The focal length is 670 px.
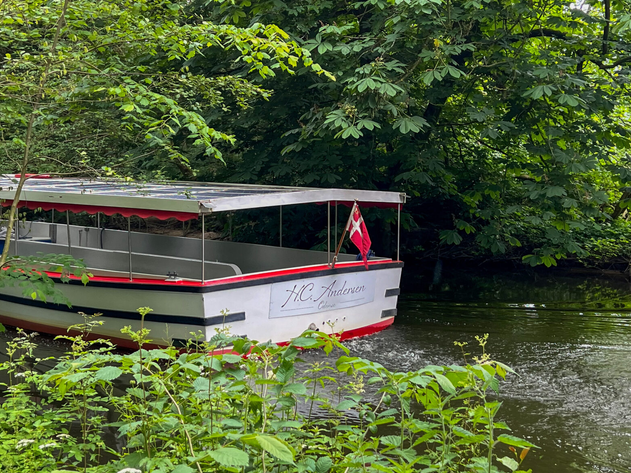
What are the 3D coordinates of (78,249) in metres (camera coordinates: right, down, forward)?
(-3.82, 0.21, 10.92)

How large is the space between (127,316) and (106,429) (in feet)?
8.68

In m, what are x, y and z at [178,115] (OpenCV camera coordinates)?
(-1.61, -1.42, 7.91)

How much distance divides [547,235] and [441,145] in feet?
11.3

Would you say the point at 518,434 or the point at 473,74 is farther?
the point at 473,74

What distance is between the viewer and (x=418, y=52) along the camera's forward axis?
11141 millimetres

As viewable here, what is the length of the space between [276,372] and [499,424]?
3.48 ft

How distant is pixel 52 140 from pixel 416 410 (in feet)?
23.9

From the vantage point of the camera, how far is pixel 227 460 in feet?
7.51

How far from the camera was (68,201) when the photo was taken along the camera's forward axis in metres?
9.36

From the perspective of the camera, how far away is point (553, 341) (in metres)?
10.0

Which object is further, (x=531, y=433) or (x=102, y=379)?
(x=531, y=433)

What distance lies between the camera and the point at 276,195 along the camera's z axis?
839 centimetres

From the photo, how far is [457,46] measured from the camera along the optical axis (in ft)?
33.7

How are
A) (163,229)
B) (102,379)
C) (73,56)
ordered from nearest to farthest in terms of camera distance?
(102,379) → (73,56) → (163,229)

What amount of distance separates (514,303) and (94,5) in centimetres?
935

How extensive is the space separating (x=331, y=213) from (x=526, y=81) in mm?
5094

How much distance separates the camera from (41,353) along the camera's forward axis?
930 cm

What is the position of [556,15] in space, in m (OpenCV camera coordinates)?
(4.66, -4.28, 12.82)

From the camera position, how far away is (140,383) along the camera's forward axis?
9.69ft

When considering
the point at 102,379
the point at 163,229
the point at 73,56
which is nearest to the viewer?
the point at 102,379

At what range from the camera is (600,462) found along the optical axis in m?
5.73

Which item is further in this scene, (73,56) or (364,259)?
(364,259)
